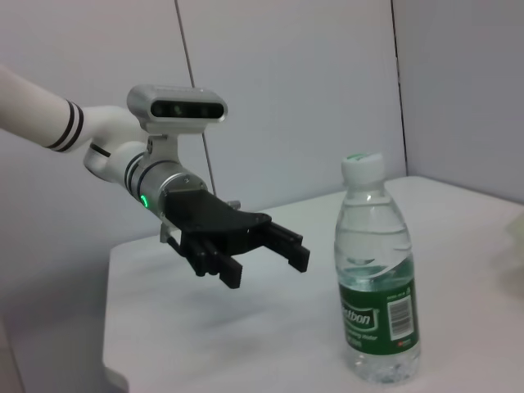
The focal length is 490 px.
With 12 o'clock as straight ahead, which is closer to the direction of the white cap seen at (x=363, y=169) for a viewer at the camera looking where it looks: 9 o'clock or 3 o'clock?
3 o'clock
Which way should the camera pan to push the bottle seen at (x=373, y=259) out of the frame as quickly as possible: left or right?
left
